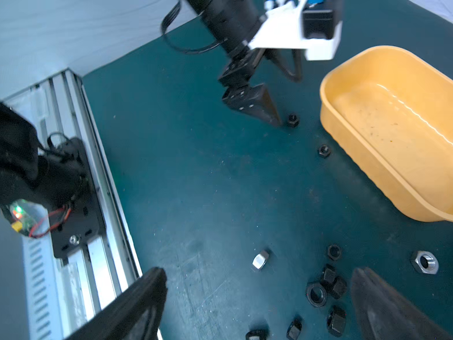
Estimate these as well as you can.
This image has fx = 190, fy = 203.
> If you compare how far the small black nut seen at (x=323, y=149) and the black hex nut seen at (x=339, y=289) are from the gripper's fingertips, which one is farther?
The small black nut
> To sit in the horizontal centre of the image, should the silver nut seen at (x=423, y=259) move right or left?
Left
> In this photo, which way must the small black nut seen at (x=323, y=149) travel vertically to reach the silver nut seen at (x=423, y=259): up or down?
Down
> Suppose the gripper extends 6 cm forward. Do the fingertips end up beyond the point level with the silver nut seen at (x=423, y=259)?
No
